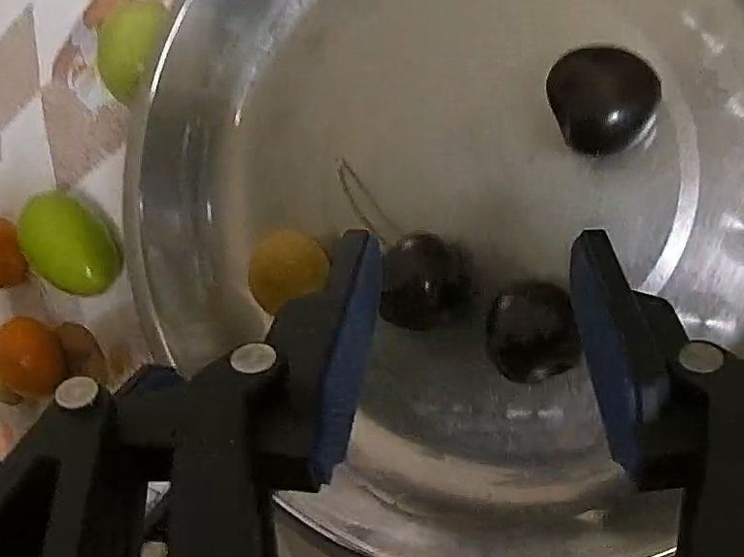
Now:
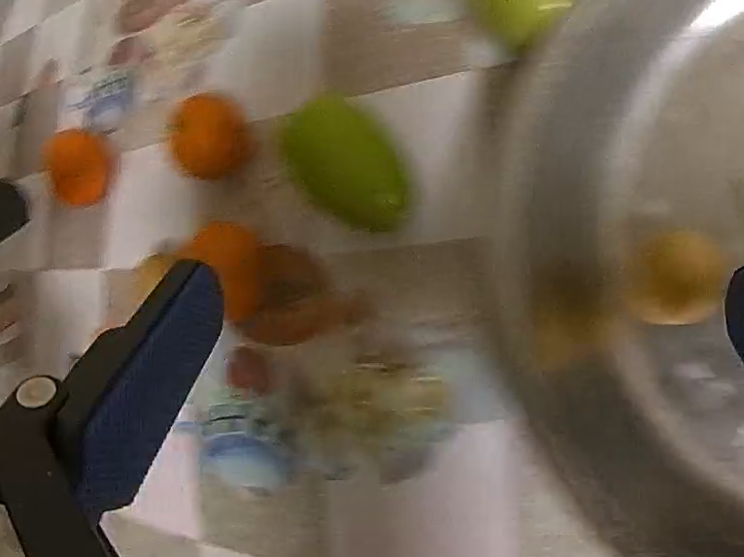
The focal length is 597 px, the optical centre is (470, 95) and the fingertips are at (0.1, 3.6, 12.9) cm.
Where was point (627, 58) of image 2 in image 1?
[212, 87]
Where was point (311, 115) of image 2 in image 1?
[30, 216]
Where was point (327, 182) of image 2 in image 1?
[49, 269]
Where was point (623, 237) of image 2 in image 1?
[244, 249]
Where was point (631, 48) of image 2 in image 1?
[207, 75]
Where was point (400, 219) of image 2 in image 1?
[115, 281]
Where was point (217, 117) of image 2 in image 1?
out of view
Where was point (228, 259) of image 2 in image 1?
[26, 350]
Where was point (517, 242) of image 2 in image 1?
[142, 286]
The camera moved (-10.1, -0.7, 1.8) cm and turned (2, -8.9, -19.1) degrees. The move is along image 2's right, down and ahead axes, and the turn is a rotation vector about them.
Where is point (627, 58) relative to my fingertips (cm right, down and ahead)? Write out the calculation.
In image 1: (212, 87)
Lens distortion: noticeable, but triangulation still works here
Without the rotation = (212, 87) rotated by (-2, 8.9, 19.1) degrees = (327, 43)
Disparity in x = 327 - 627 = -300 px
Pixels from centre = 327 - 470 = -143 px
Depth = (focal length · move right - pixels from centre · move ahead) / disparity = (597 · (-10.1) - (-143) · 1.8) / (-300) = (-6029.7 - (-257.4)) / (-300) = -5772.3 / (-300) = 19.2 cm
Right of the camera ≈ 5.2 cm
Down from the camera ≈ -1.2 cm
Offset = (right, down, depth) - fingertips = (5.2, -1.2, 19.2) - (0.1, 3.6, 12.9) = (5.1, -4.8, 6.3) cm
Between the fingers? no
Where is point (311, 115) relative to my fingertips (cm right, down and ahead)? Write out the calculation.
In image 1: (30, 216)
Lens distortion: too large to triangulate
Depth ≈ 19.2 cm
Right of the camera ≈ -5.3 cm
Down from the camera ≈ 0.7 cm
Offset = (right, down, depth) - fingertips = (-5.3, 0.7, 19.2) - (0.1, 3.6, 12.9) = (-5.4, -2.9, 6.3) cm
Between the fingers? no
